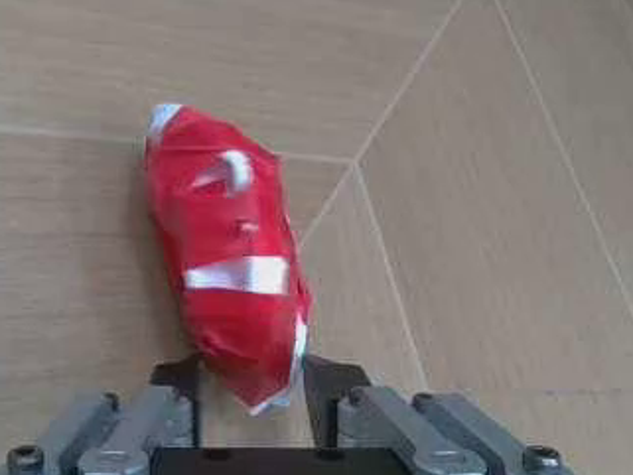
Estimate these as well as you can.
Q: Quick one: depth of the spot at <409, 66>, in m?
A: The camera is 0.360 m from the spot at <409, 66>.
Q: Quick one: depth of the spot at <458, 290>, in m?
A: The camera is 0.311 m from the spot at <458, 290>.
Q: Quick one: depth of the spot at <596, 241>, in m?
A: The camera is 0.380 m from the spot at <596, 241>.
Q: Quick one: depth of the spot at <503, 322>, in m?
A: The camera is 0.318 m from the spot at <503, 322>.
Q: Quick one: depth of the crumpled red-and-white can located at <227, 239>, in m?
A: The camera is 0.207 m from the crumpled red-and-white can located at <227, 239>.
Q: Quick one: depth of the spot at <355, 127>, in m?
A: The camera is 0.320 m from the spot at <355, 127>.
